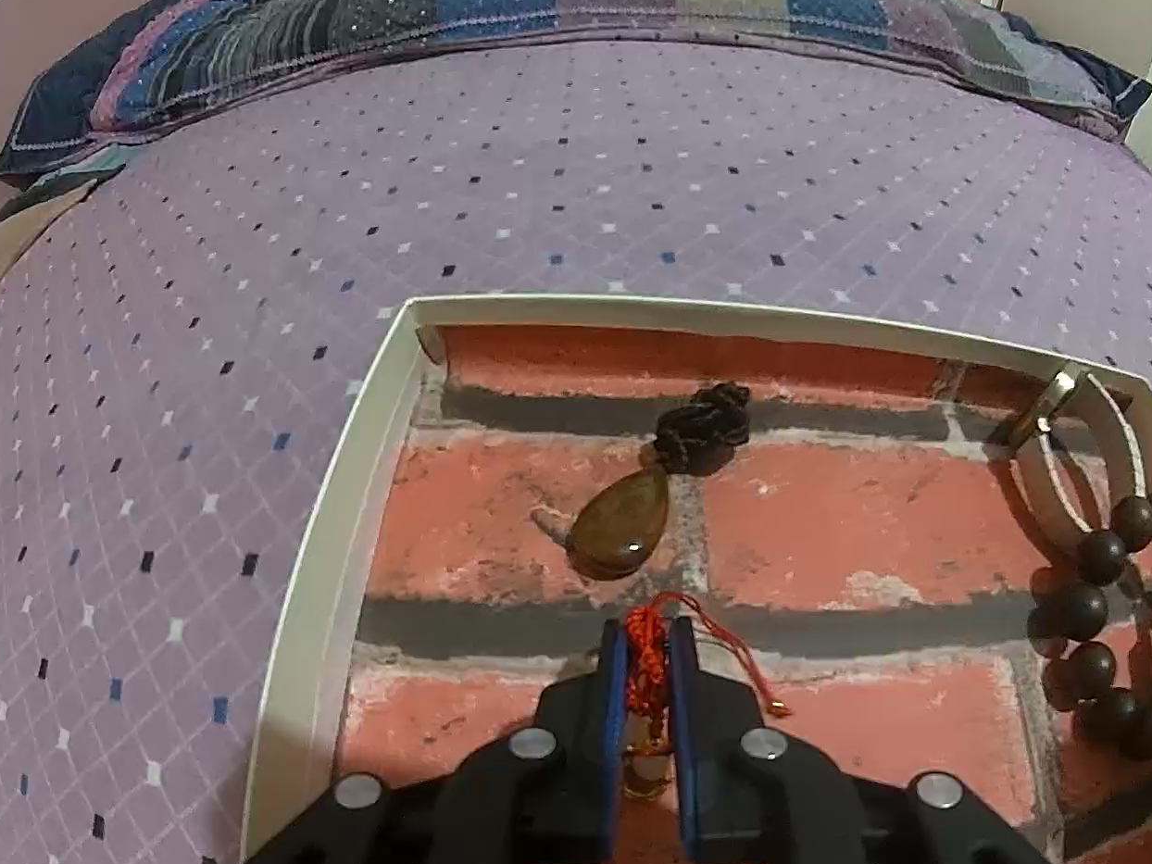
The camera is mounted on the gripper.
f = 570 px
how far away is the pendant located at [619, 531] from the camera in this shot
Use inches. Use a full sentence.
The camera is separated from the pendant located at [619, 531] by 6.4 inches.
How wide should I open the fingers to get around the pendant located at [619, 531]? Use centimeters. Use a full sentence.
The pendant located at [619, 531] is approximately 2.3 centimeters in width.
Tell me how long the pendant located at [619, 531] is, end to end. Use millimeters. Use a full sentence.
Physically, the pendant located at [619, 531] is about 38 millimeters in length.
